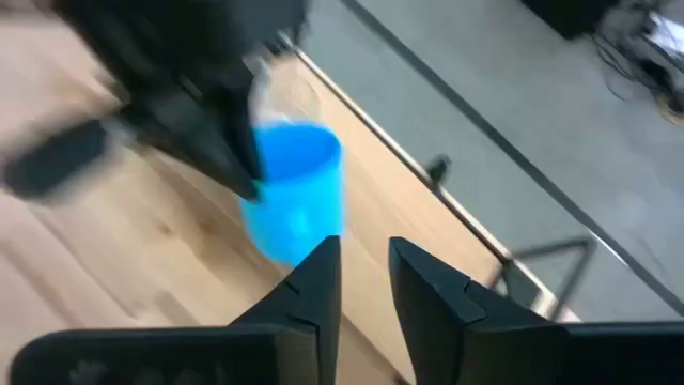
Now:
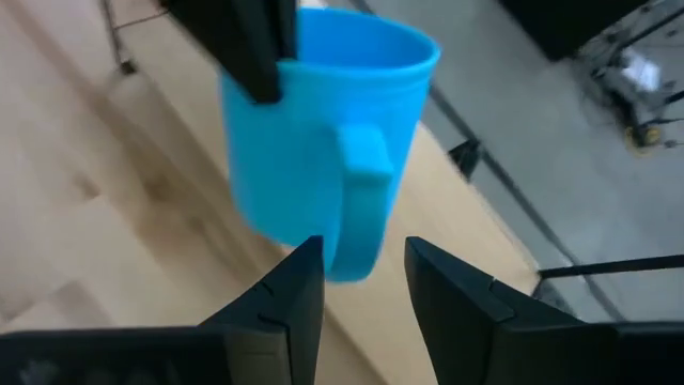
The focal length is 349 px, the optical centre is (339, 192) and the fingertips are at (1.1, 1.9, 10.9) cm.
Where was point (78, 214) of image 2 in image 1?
[161, 247]
